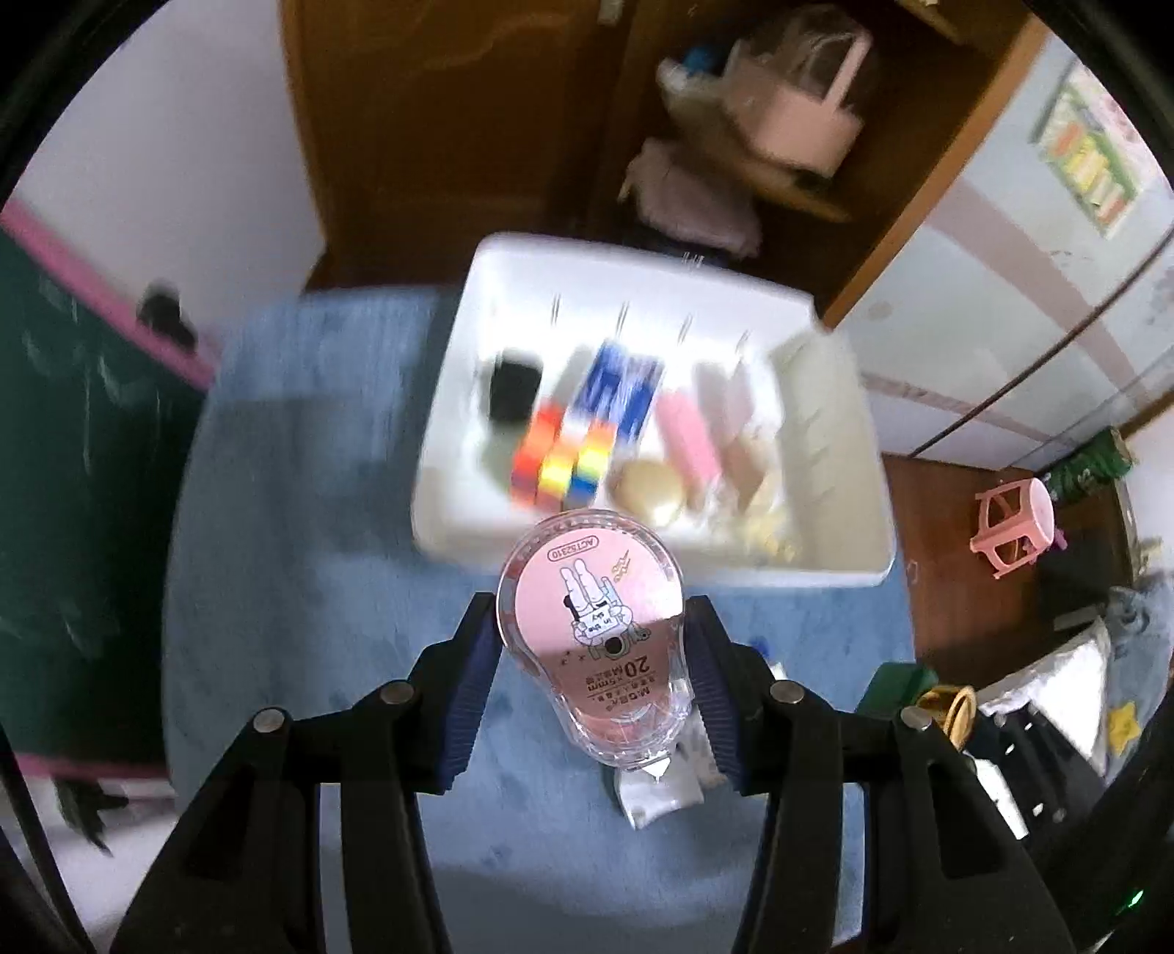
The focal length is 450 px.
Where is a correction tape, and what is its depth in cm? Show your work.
Location: (588, 591)
Edges: (506, 647), (682, 632)
Size in pixels = sqrt((682 - 506)**2 + (647 - 632)**2) = 177 px
True size ~ 4.0 cm
Distance from the camera = focal length * true size / size in pixels = 450 * 4.0 / 177 = 10.2 cm
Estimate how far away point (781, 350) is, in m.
0.39
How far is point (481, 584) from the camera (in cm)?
29.1
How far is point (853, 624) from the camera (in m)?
0.32
